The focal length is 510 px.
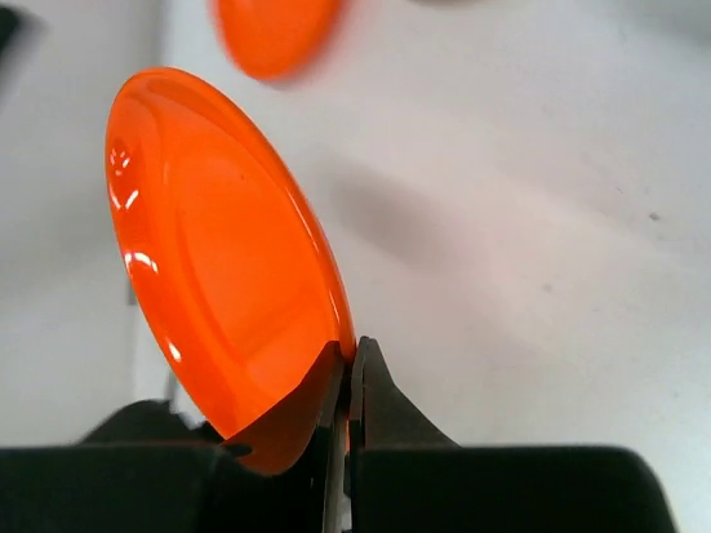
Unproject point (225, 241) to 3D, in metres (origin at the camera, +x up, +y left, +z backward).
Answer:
(0.009, 0.048, -0.191)

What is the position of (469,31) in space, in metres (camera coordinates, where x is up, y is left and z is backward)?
(0.108, -0.053, -0.237)

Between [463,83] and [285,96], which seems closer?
[463,83]

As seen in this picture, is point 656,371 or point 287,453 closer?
point 287,453

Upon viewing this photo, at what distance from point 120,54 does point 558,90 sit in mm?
457

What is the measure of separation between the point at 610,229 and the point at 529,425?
0.103m

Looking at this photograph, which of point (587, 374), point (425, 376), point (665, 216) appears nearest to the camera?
point (665, 216)

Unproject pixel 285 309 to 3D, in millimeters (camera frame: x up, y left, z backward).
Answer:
(-15, 24, -177)

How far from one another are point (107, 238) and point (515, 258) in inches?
19.53

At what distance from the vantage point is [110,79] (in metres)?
0.516

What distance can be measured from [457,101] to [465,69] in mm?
15

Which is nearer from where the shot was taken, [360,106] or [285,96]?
[360,106]

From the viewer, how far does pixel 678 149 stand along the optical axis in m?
0.181

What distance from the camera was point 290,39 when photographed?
0.321m

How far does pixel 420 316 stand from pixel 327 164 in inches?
4.46

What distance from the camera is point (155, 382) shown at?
23.73 inches

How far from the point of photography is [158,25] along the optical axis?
0.462 meters

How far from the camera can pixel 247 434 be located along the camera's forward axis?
0.082 m

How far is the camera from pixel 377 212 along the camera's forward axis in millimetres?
296

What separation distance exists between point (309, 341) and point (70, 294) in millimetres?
511

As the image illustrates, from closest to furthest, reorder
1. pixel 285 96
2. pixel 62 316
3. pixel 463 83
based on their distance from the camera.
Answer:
1. pixel 463 83
2. pixel 285 96
3. pixel 62 316

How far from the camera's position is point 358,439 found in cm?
7.8

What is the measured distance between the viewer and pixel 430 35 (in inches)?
9.94
